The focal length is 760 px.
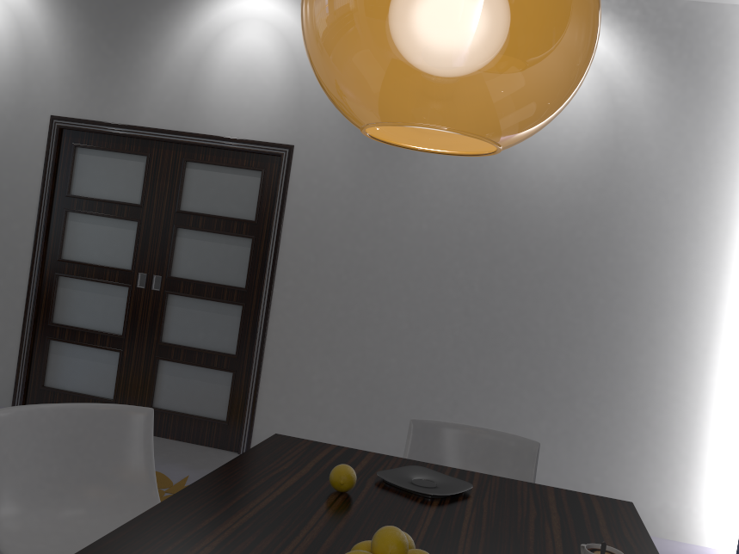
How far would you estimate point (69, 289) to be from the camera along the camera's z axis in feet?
17.5

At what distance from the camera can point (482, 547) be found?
1.68 meters

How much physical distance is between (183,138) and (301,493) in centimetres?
372

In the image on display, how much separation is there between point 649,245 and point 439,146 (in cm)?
387

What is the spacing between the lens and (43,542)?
212cm

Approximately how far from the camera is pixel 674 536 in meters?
4.50

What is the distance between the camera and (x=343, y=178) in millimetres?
4930

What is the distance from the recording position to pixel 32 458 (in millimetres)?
2248

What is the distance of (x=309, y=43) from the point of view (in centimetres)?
88

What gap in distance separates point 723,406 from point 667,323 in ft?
1.93

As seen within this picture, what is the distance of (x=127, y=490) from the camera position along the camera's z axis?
239 cm

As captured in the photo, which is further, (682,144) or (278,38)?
(278,38)

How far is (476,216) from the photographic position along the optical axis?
4.76 metres

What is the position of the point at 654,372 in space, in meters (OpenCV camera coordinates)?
(1.71, 0.57, 4.54)

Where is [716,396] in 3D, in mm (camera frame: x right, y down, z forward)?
(2056, 706, 4468)

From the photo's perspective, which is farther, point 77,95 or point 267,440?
point 77,95

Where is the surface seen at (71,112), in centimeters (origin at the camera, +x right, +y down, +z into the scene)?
(-204, -113, 531)

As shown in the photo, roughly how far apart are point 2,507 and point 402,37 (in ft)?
6.26

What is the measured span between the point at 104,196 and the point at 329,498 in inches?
157

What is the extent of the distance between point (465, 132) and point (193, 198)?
14.8 feet

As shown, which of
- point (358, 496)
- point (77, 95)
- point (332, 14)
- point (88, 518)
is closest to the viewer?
point (332, 14)

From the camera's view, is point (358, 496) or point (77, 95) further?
point (77, 95)

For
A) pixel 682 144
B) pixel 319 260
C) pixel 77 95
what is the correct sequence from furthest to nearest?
pixel 77 95, pixel 319 260, pixel 682 144
